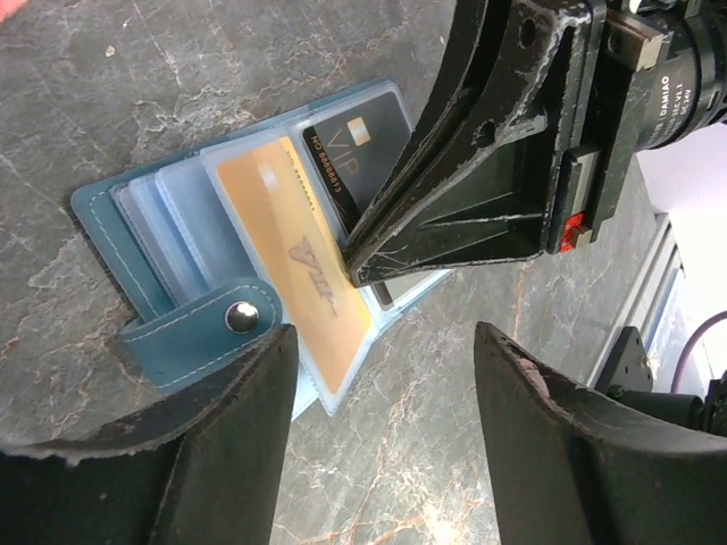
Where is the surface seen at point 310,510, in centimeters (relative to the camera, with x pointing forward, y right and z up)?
(19.4, -2.1, -9.4)

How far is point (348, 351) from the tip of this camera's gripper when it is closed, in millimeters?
49

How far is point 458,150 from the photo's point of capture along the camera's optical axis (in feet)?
0.538

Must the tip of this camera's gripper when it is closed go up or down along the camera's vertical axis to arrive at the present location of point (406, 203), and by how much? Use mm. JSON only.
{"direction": "up", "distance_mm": 44}

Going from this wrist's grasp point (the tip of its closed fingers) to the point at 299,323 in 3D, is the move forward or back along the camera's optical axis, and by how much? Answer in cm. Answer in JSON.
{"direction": "forward", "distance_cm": 2.8}

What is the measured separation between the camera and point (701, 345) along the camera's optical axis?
0.588 meters

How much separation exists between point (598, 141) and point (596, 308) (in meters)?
0.267

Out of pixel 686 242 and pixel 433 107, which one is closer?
pixel 433 107

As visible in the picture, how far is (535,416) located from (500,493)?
0.124 ft

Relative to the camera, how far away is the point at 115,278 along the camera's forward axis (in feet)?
0.506

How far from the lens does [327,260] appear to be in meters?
0.195

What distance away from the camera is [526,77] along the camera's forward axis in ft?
0.466

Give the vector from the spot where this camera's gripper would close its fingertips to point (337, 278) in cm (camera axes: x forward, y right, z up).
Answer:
(4.9, -1.6, 1.7)

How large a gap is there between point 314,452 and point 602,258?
0.324 meters

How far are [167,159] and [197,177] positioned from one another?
1.6 cm

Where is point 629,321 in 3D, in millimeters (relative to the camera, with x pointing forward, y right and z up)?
(443, 249, -46)

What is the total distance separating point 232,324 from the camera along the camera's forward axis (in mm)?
149

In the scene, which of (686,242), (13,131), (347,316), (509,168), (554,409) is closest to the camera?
(554,409)

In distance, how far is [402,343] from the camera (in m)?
0.237

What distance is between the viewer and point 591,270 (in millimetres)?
395

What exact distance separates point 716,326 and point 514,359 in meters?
0.633

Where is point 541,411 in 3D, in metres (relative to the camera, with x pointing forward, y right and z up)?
(0.081, 0.030, -0.024)

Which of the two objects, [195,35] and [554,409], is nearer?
[554,409]

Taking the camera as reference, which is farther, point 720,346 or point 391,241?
point 720,346

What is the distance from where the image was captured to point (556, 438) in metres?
0.073

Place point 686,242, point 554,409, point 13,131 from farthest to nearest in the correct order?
point 686,242 → point 13,131 → point 554,409

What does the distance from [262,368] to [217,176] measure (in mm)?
76
